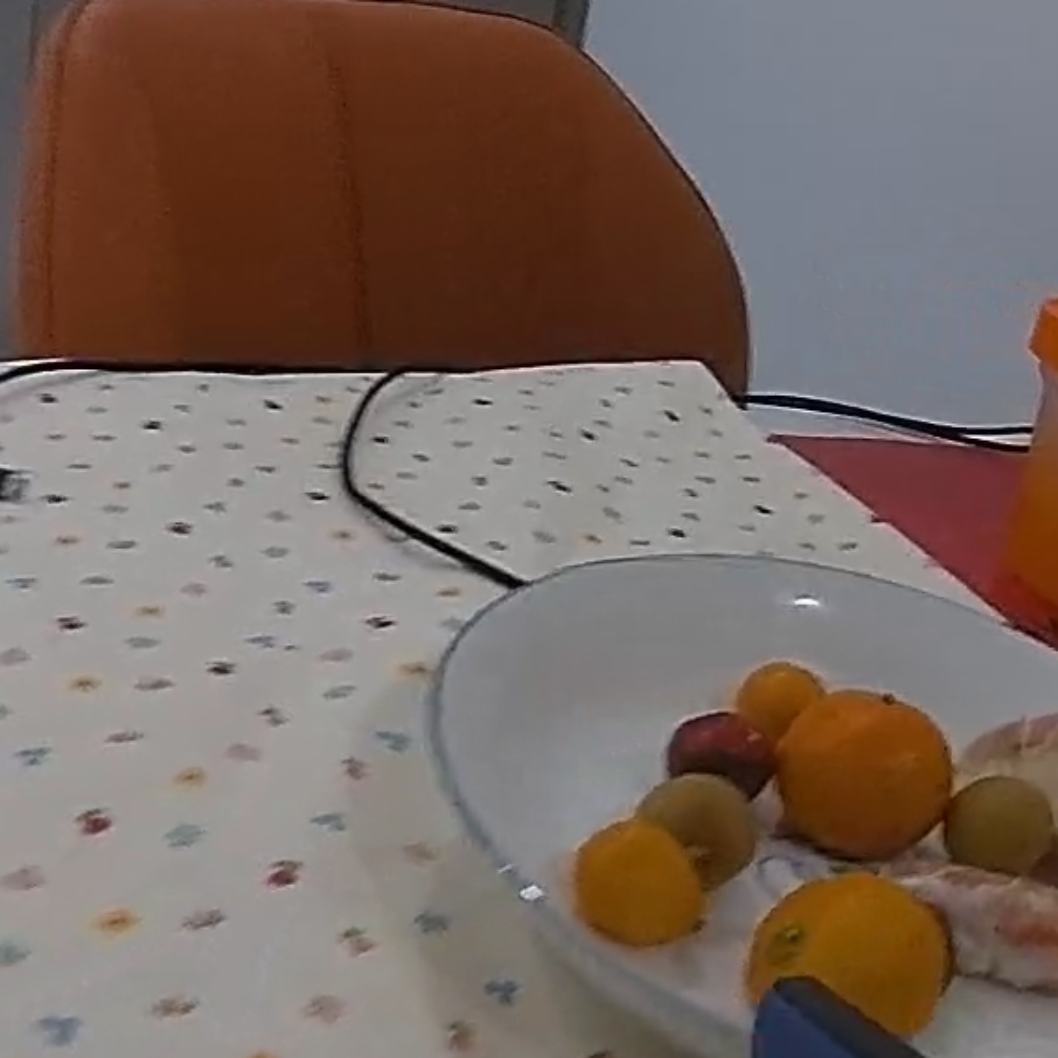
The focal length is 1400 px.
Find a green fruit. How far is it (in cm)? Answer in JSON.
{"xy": [689, 807], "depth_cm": 29.7}
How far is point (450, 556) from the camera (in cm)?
43.4
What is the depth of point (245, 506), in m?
0.460
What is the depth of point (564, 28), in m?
1.718
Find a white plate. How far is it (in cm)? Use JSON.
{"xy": [555, 696], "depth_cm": 33.6}
